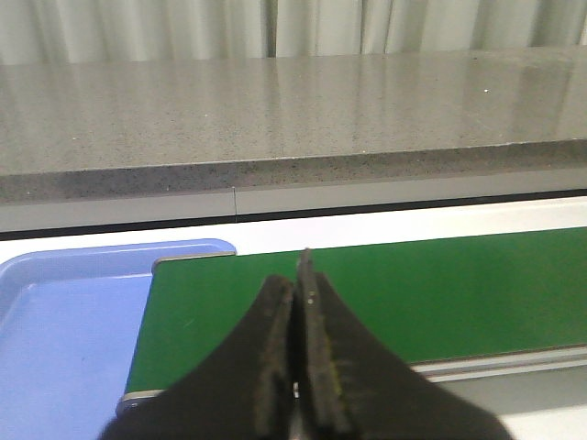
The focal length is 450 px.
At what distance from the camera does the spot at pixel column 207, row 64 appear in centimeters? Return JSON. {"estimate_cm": 107.7}
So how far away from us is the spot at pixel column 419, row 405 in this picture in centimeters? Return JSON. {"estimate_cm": 6.3}
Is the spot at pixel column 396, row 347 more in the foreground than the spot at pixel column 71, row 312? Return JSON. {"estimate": true}
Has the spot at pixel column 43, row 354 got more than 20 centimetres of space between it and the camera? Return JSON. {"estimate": true}
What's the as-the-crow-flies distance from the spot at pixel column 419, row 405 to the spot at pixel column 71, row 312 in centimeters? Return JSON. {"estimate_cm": 48.8}
